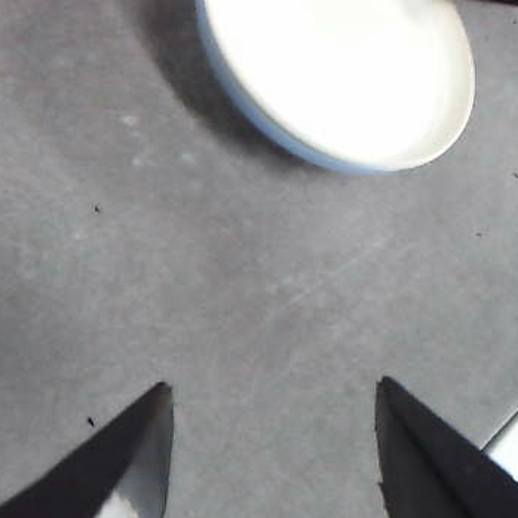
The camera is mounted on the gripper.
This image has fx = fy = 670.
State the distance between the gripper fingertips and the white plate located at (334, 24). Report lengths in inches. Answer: About 16.0 inches
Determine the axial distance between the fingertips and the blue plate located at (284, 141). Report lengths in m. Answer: About 0.317 metres
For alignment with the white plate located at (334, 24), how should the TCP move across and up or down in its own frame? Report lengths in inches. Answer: Right: 1.6 inches; up: 1.8 inches
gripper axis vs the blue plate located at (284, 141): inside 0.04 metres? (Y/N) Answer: Y
